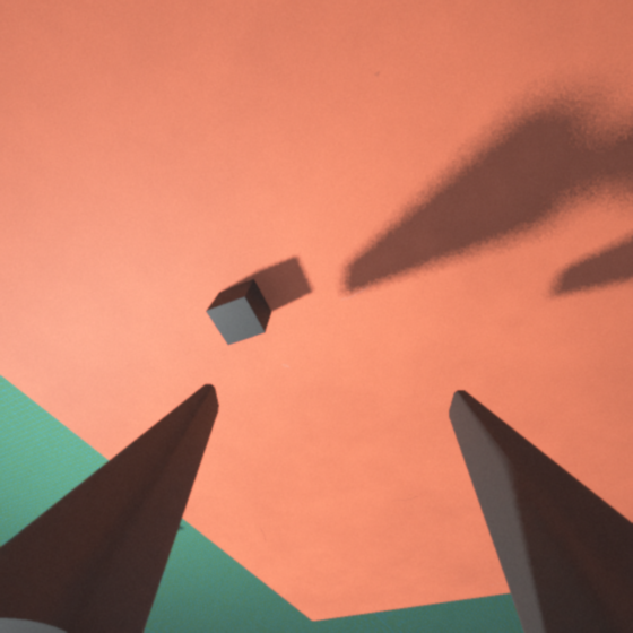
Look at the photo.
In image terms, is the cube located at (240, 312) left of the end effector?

yes

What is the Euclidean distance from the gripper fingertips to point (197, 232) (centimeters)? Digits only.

9

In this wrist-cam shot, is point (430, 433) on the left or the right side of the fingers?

right

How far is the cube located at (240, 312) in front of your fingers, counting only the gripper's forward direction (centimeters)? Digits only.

3

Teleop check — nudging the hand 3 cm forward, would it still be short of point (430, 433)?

yes

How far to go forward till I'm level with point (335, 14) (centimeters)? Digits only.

5

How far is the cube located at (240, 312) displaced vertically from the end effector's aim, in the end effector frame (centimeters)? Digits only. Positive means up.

2

